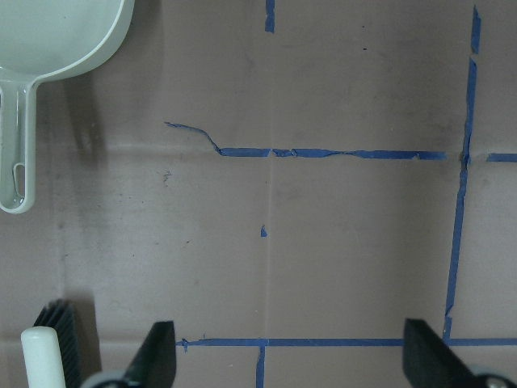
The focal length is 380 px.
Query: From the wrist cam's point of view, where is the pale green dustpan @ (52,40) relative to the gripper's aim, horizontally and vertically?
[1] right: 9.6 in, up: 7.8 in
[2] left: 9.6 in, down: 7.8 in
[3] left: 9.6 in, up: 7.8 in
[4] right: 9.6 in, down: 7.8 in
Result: 3
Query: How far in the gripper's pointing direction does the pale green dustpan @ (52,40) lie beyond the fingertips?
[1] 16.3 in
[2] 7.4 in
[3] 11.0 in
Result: 3
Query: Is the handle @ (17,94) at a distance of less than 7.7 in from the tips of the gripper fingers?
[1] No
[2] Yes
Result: 1
